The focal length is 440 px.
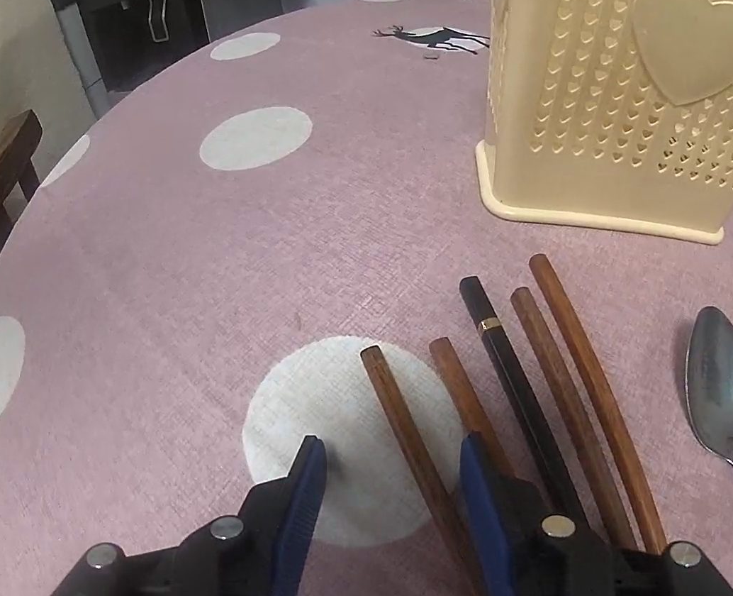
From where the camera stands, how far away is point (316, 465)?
0.356 ft

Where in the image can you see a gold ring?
(491,325)

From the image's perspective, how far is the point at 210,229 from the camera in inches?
7.60

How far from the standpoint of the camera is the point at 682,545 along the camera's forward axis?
0.179 feet

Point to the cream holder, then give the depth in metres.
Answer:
(641, 58), 0.110 metres

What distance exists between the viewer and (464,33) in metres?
0.34

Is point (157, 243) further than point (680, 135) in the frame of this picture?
Yes

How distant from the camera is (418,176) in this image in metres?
0.20

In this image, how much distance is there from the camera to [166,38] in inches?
25.17

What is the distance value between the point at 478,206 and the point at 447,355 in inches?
3.10

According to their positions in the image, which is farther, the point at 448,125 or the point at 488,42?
the point at 488,42

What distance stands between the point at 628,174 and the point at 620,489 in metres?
0.12

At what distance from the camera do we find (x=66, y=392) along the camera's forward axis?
146mm

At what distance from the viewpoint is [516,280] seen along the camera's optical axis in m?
0.16

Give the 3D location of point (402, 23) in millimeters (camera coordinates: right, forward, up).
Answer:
(30, 362, 268)

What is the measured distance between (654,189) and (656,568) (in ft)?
0.52

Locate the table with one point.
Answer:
(164,256)

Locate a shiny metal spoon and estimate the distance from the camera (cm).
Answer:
(722, 387), 11.0 cm

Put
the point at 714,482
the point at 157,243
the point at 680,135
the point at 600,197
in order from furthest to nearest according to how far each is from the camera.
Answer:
1. the point at 157,243
2. the point at 600,197
3. the point at 680,135
4. the point at 714,482

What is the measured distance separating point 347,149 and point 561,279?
0.13 metres

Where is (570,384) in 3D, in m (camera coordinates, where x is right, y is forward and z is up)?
(0.067, 0.130, -0.028)
